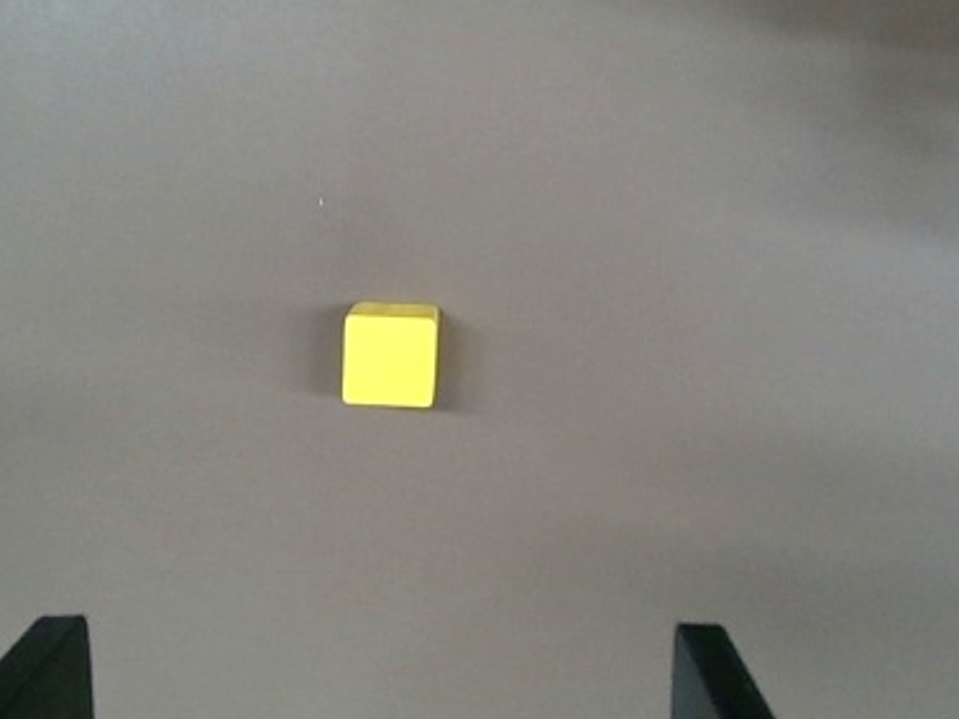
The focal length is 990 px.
Prompt: What's the distance from the claw tips to the yellow block at pixel (389, 341)?
Response: 37.5 cm

